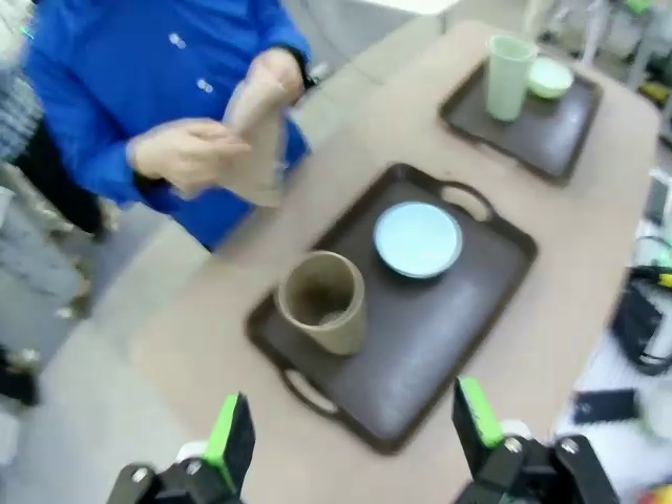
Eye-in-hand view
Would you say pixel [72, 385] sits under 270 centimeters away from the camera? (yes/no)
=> Yes
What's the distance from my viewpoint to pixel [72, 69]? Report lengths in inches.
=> Seen from the camera, pixel [72, 69] lies at a depth of 16.5 inches.
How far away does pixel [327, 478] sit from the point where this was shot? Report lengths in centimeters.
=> The camera is separated from pixel [327, 478] by 45.0 centimeters.
